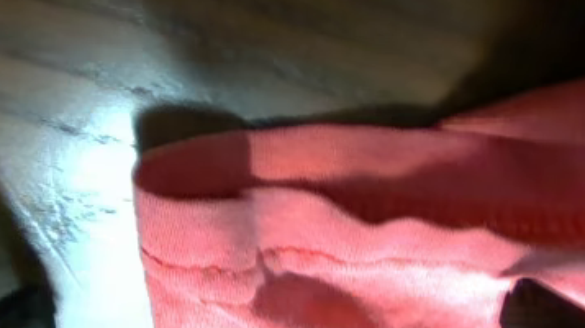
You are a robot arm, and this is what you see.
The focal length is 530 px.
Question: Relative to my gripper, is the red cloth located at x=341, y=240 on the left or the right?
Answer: right

